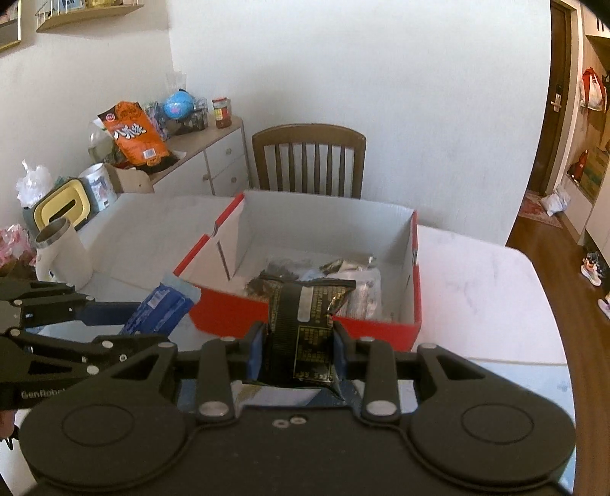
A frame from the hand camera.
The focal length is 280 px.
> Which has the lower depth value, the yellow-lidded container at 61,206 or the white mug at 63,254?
The white mug.
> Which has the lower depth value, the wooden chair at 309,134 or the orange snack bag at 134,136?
The orange snack bag.
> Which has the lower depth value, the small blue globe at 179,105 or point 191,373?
Point 191,373.
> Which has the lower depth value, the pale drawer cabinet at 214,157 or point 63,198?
Point 63,198.
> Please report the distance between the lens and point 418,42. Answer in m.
Approximately 0.728 m.
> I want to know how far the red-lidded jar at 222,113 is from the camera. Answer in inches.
Approximately 42.4 in.
